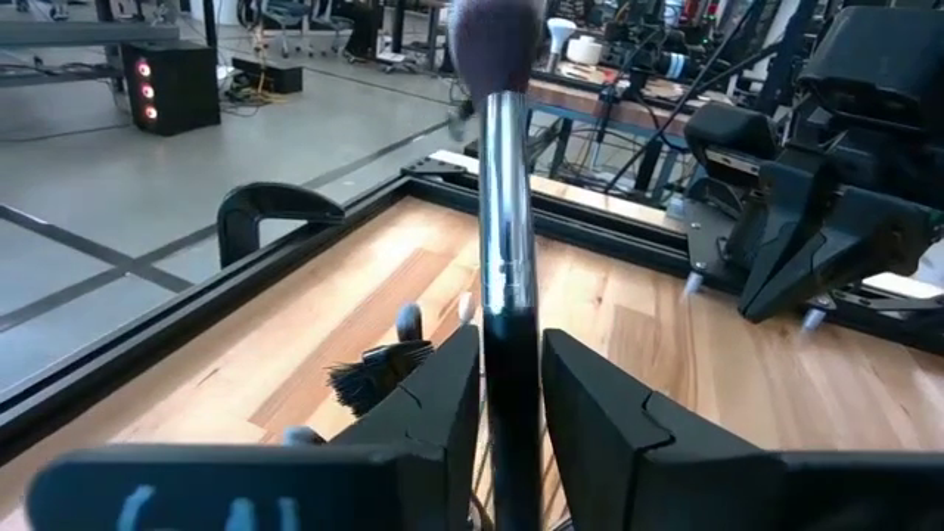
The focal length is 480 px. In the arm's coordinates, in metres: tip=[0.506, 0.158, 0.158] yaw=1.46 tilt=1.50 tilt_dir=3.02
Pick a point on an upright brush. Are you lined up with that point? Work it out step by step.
Upright brush: at (500, 221)
Going straight down, the gripper lands at: (519, 353)
Error right in the image ≈ -0.010 m
Error up in the image ≈ 0.005 m
Image right, in the arm's axes = (cos(yaw), sin(yaw)) = (cos(1.46), sin(1.46)) = (0.111, 0.994)
Image up, in the arm's axes = (-sin(yaw), cos(yaw)) = (-0.994, 0.111)
Move = error right × image right + error up × image up = -0.010 × (0.111, 0.994) + 0.005 × (-0.994, 0.111) = (-0.006, -0.009) m
Goal = tip + move = (0.506, 0.158) + (-0.006, -0.009) = (0.500, 0.149) m
Distance to move = √((-0.006)² + (-0.009)²) = 0.011 m
Lined up (within 0.02 m)? 0.011 < 0.02, so yes
